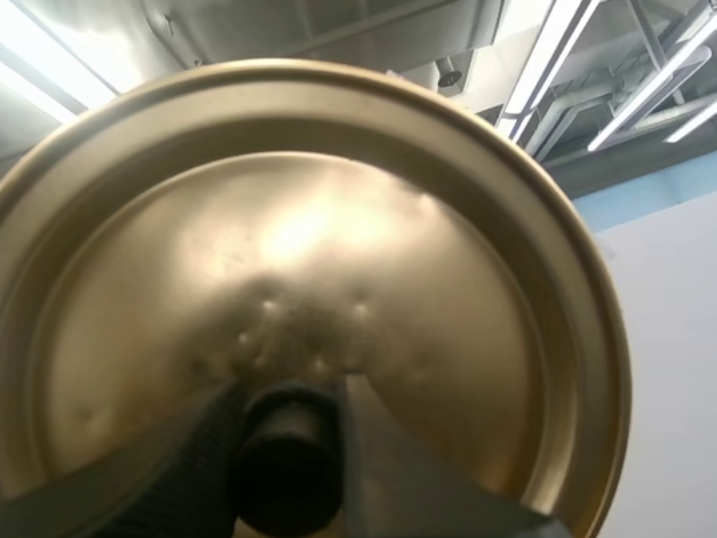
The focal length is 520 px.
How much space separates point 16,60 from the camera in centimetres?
134.3

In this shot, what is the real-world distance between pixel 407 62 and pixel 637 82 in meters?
1.86

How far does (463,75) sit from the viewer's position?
2611 mm

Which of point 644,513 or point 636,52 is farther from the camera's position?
point 636,52

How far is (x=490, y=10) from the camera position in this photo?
86.58 inches

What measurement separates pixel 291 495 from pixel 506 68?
323.2 cm

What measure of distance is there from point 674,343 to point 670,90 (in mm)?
3552

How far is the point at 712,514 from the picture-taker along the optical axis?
423mm

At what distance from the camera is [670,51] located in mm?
2782

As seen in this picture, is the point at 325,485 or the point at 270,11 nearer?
the point at 325,485

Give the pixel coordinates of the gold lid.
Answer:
(279, 258)

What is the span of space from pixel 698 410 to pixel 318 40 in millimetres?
2062

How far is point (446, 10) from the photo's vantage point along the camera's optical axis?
213.1cm

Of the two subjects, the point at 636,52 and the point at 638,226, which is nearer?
the point at 638,226

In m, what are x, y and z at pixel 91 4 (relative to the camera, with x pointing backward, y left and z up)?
(-1.723, 0.887, 0.879)

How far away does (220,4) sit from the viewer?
1853 millimetres

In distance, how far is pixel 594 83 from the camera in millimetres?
3421

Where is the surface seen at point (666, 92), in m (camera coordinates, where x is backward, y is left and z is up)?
(-3.284, -1.942, 1.110)
